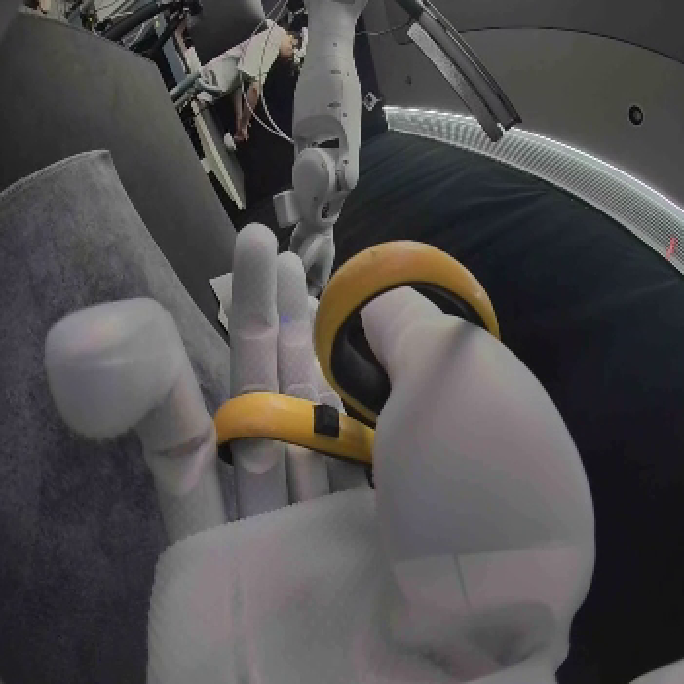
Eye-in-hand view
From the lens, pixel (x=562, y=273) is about 91 cm away.
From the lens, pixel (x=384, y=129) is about 246 cm away.
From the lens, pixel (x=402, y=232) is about 144 cm away.
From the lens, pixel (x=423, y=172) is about 175 cm away.
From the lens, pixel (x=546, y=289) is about 91 cm away.
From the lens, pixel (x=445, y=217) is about 140 cm away.
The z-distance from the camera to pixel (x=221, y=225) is 53 cm.
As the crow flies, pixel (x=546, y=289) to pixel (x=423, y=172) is 122 cm.
